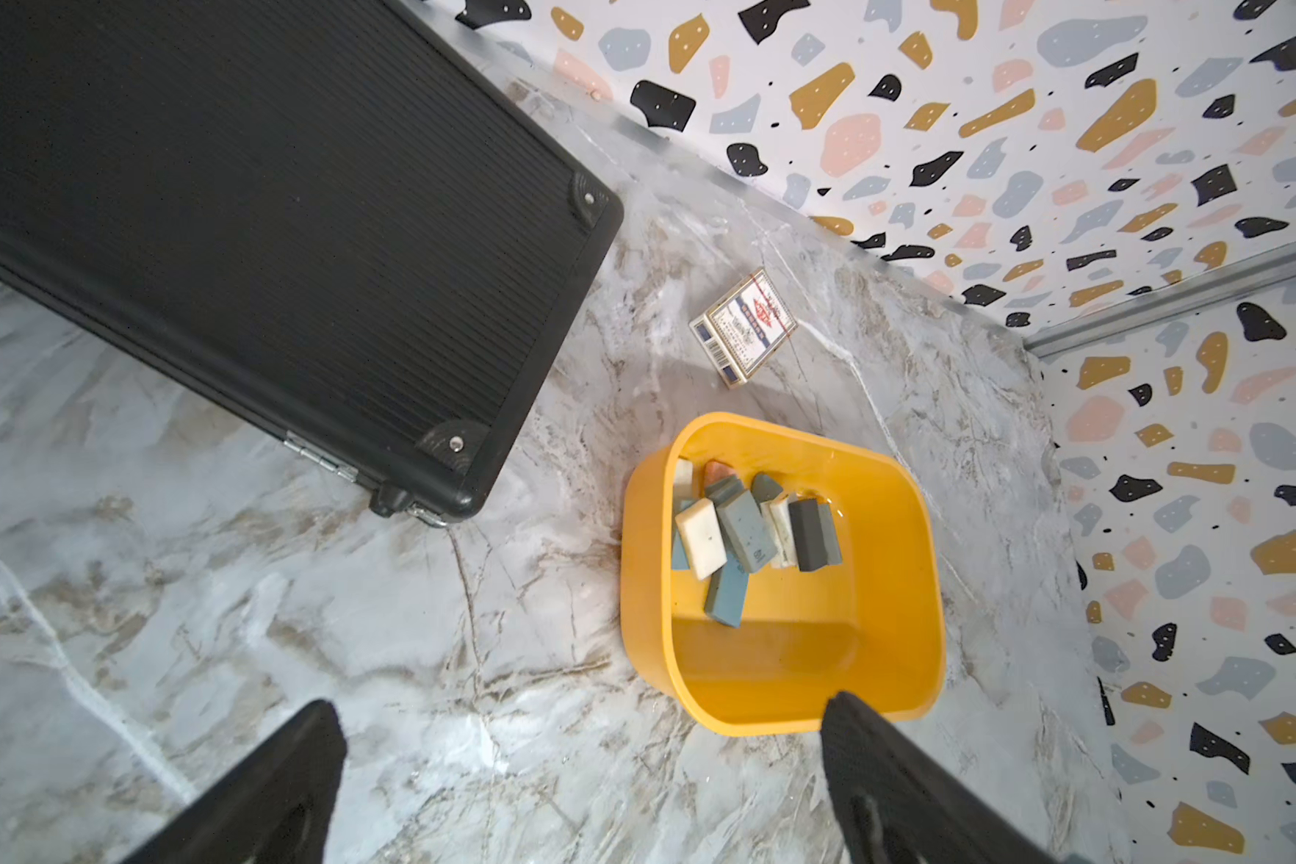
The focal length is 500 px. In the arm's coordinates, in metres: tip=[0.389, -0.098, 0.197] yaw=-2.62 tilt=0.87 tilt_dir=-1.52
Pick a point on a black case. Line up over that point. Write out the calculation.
Black case: at (235, 167)
Where the gripper would land: (413, 641)
Gap right in the image ≈ -0.097 m
Gap up in the image ≈ 0.179 m
Image right, in the arm's axes = (cos(yaw), sin(yaw)) = (cos(-2.62), sin(-2.62)) = (-0.867, -0.498)
Image up, in the arm's axes = (-sin(yaw), cos(yaw)) = (0.498, -0.867)
Move = gap right * image right + gap up * image up = -0.097 * (-0.867, -0.498) + 0.179 * (0.498, -0.867) = (0.173, -0.107) m
Target = tip + move = (0.389, -0.098) + (0.173, -0.107) = (0.562, -0.205) m
Distance to move = sqrt(0.173^2 + (-0.107)^2) = 0.203 m
Lined up before moving (within 0.02 m)? 0.203 >= 0.02, so no
